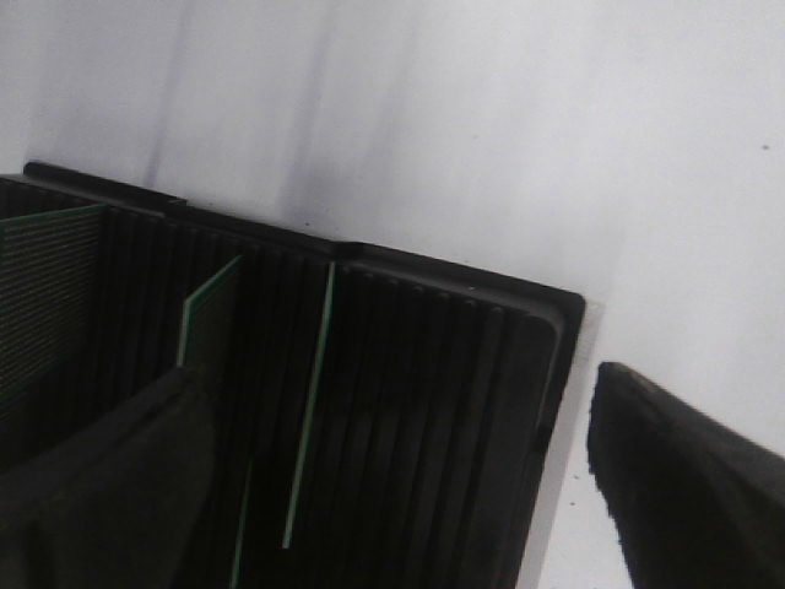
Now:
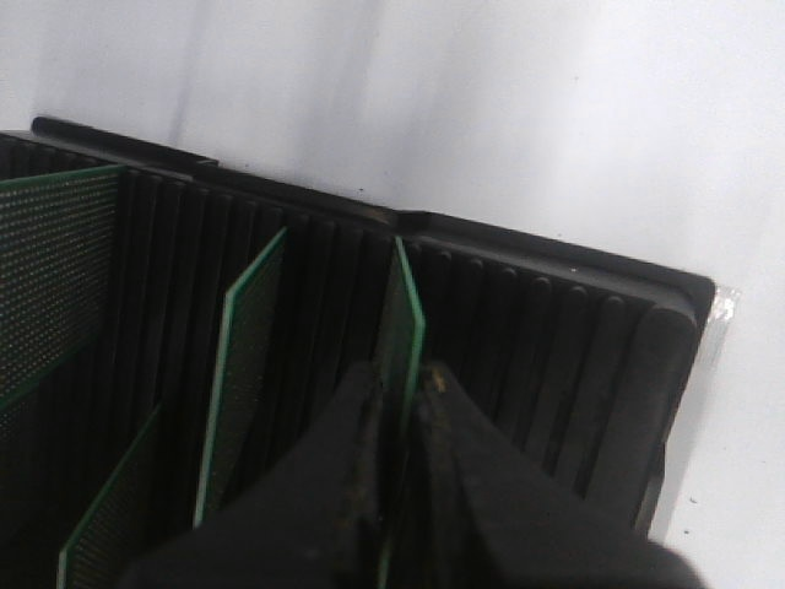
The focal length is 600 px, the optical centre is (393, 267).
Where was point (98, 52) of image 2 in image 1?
[84, 108]
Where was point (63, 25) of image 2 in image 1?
[53, 84]
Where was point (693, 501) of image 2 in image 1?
[576, 477]
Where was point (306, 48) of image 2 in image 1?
[261, 108]
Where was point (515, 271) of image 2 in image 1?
[423, 289]
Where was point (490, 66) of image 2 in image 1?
[410, 125]
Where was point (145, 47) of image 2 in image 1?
[125, 104]
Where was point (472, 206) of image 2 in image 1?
[398, 238]
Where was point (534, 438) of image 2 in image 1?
[439, 424]
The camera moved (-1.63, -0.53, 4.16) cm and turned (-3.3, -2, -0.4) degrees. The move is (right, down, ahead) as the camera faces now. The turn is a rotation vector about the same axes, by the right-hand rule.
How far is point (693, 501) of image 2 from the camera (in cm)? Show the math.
Match in image 1: (576, 477)
Lens distortion: small
Without the rotation = (576, 477) rotated by (3.3, 2, 0.4) degrees = (594, 442)
Disparity in x = 594 - 693 = -99 px
Pixels from centre = 594 - 393 = 201 px
Depth = (focal length × move right - pixels from centre × move ahead) / disparity = (600 × (-1.63) - 201 × 4.16) / (-99) = (-978 - 836.16) / (-99) = -1814.16 / (-99) = 18.3 cm
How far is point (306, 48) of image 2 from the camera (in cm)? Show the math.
Match in image 1: (261, 108)
Lens distortion: small
Without the rotation = (261, 108) rotated by (3.3, 2, 0.4) degrees = (282, 71)
Disparity in x = 282 - 306 = -24 px
Pixels from centre = 282 - 393 = -111 px
Depth = (focal length × move right - pixels from centre × move ahead) / disparity = (600 × (-1.63) - (-111) × 4.16) / (-24) = (-978 - (-461.76)) / (-24) = -516.24 / (-24) = 21.5 cm
